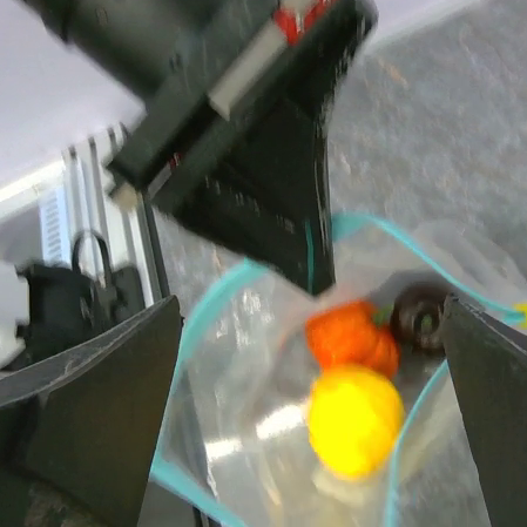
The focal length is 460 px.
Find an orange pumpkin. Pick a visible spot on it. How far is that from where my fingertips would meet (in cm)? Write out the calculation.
Where the fingertips would meet: pixel (311, 310), depth ≈ 14.9 cm
Orange pumpkin: pixel (344, 336), depth ≈ 34.5 cm
Ahead = object depth − fingertip depth = 34.5 − 14.9 = 19.6 cm
Right of the fingertips ≈ 2.2 cm
Down from the fingertips ≈ 4.7 cm
Distance = √(ahead² + right² + down²) = √(19.6² + 2.2² + 4.7²) = 20.3 cm
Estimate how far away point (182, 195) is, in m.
0.160
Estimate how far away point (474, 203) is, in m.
0.438
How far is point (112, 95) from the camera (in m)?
0.575
